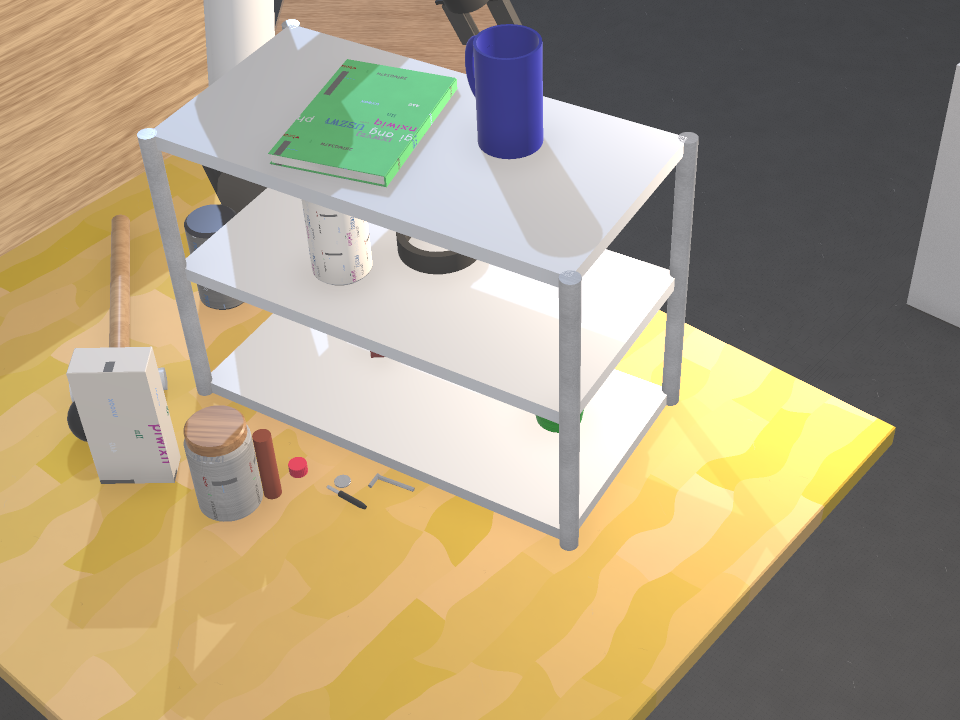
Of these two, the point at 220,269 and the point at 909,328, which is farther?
the point at 909,328

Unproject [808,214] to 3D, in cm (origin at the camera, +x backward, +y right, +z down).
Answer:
(-300.8, 68.0, -30.1)

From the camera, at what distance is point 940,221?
2.626 metres

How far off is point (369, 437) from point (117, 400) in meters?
0.281

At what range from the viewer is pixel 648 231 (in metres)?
2.987

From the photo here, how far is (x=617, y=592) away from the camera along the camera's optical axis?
148.2 centimetres

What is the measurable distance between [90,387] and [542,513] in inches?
19.38

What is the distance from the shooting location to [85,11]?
76.96 inches

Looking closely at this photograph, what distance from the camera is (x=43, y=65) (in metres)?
1.940

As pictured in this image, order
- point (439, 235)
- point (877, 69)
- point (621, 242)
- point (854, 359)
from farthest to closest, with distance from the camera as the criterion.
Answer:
point (877, 69) > point (621, 242) > point (854, 359) > point (439, 235)

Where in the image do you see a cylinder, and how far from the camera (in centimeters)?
[267,463], 155.6 centimeters

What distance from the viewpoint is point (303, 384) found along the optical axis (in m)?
1.704

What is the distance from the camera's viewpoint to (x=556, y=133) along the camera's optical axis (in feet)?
4.771

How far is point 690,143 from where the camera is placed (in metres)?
1.433

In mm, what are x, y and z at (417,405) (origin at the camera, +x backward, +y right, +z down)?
(-1671, -72, 52)

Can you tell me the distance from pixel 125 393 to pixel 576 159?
1.740ft

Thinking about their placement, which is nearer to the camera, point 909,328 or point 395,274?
point 395,274

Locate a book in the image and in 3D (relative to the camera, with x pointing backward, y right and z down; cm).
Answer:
(364, 122), at (-145.9, -11.6, -23.8)

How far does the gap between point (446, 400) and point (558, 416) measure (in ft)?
0.937
